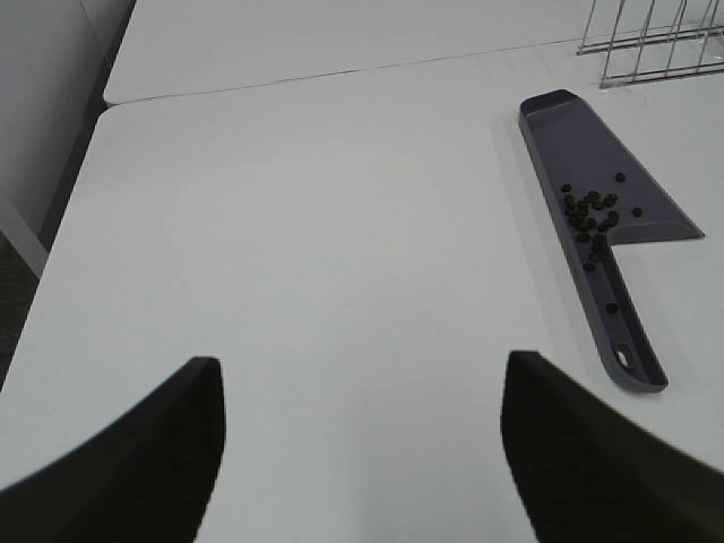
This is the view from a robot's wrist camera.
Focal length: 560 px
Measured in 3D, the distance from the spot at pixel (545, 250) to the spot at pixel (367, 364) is 17.8 cm.
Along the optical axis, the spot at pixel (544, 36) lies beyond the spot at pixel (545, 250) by 22.0 cm.
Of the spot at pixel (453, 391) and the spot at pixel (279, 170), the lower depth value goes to the spot at pixel (453, 391).
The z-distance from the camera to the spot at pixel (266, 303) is 44.9 cm.
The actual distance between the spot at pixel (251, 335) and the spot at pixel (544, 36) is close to 51.1 cm.
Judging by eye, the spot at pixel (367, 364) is 40.5 cm from the camera.
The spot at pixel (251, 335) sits 43.1 cm from the camera.
